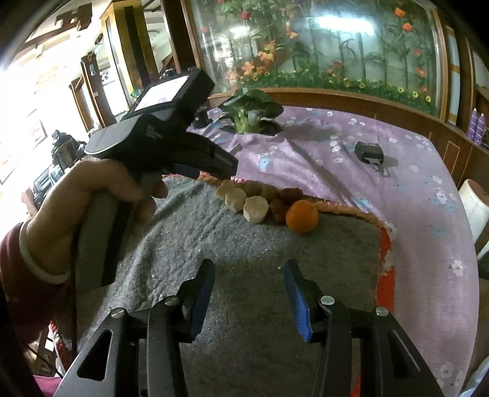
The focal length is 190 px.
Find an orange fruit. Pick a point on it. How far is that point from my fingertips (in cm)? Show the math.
Where the fingertips would meet: pixel (248, 269), depth ≈ 12.9 cm
Orange fruit: pixel (303, 216), depth ≈ 17.9 cm
Forward = object depth - fingertip depth = 17.9 - 12.9 = 5.0 cm
Right of the fingertips ≈ 5.4 cm
Down from the fingertips ≈ -3.7 cm
Distance = √(forward² + right² + down²) = √(5.0² + 5.4² + (-3.7)²) = 8.2 cm
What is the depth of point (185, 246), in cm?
21.3
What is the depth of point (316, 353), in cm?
11.1
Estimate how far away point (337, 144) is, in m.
0.330
